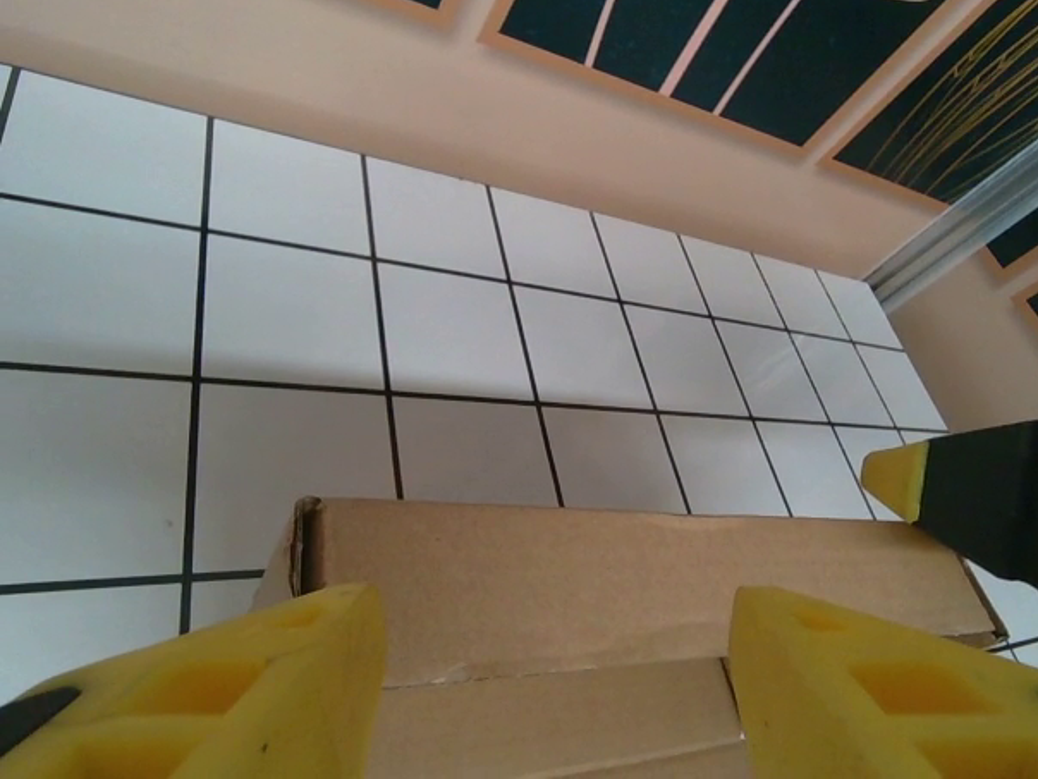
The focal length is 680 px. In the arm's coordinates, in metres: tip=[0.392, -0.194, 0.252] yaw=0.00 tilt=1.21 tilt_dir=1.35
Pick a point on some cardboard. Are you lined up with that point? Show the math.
Cardboard: pixel (602, 582)
Going straight down, the gripper lands: below the picture
Offset right in the picture: about 0.063 m
Offset up in the picture: about 0.047 m
Picture right, in the arm's axes = (cos(yaw), sin(yaw)) = (cos(0.00), sin(0.00)) = (1.000, 0.000)
Picture up, in the arm's axes = (-sin(yaw), cos(yaw)) = (0.000, 1.000)
Move = offset right * picture right + offset up * picture up = 0.063 * (1.000, 0.000) + 0.047 * (0.000, 1.000) = (0.063, 0.047) m
Goal = tip + move = (0.392, -0.194) + (0.063, 0.047) = (0.455, -0.147) m
Distance to move = sqrt(0.063^2 + 0.047^2) = 0.079 m
Lined up (within 0.02 m)? 0.079 >= 0.02, so no
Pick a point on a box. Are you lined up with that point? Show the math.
Box: pixel (567, 594)
Going straight down, the gripper lands: below the picture
Offset right in the picture: about 0.052 m
Offset up in the picture: about 0.041 m
Picture right, in the arm's axes = (cos(yaw), sin(yaw)) = (cos(0.00), sin(0.00)) = (1.000, 0.000)
Picture up, in the arm's axes = (-sin(yaw), cos(yaw)) = (0.000, 1.000)
Move = offset right * picture right + offset up * picture up = 0.052 * (1.000, 0.000) + 0.041 * (0.000, 1.000) = (0.052, 0.041) m
Goal = tip + move = (0.392, -0.194) + (0.052, 0.041) = (0.444, -0.153) m
Distance to move = sqrt(0.052^2 + 0.041^2) = 0.066 m
Lined up (within 0.02 m)? 0.066 >= 0.02, so no
